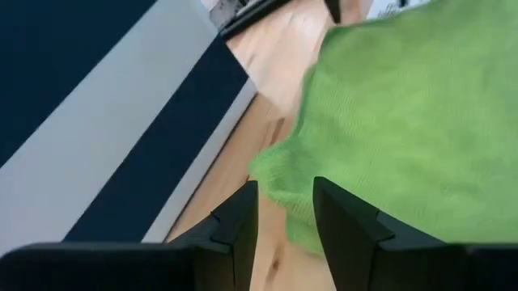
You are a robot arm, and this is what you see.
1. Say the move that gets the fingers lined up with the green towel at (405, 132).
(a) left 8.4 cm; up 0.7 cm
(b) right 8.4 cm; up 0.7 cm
b
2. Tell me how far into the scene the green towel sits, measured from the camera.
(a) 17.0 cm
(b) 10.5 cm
a
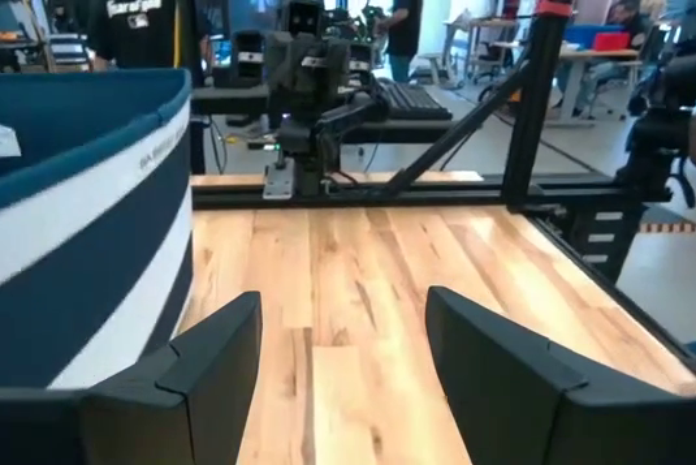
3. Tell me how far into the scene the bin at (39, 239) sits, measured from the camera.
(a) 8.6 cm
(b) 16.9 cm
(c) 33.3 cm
b
